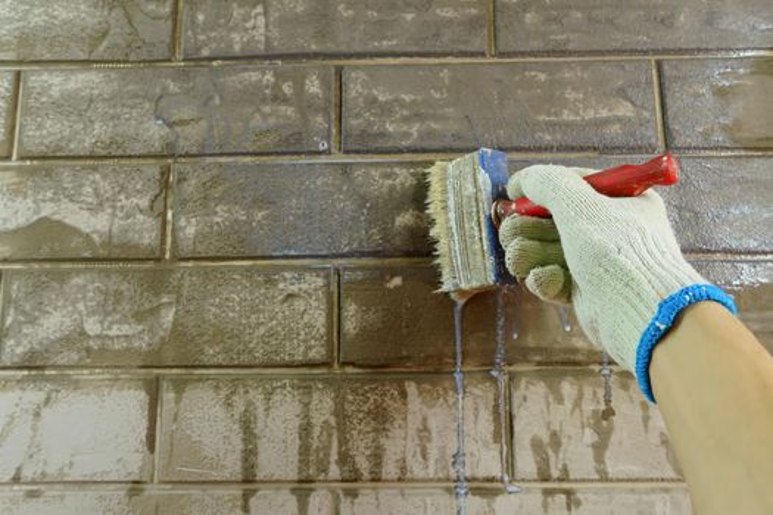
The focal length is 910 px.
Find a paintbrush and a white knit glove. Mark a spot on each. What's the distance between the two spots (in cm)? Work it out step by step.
Paintbrush: pixel (489, 205), depth ≈ 70.2 cm
White knit glove: pixel (602, 262), depth ≈ 57.3 cm
Difference across the image ≈ 7.1 cm
Depth difference = 70.2 - 57.3 = 12.9 cm
Straight-line distance = √(difference across the image² + depth difference²) = √(7.1² + 12.9²) = 14.7 cm
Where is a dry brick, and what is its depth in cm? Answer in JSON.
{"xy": [326, 430], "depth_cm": 72.2}
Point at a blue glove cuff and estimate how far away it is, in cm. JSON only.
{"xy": [667, 321], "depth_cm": 52.5}
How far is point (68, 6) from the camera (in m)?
0.796
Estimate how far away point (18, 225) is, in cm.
76.1
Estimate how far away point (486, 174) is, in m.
0.713
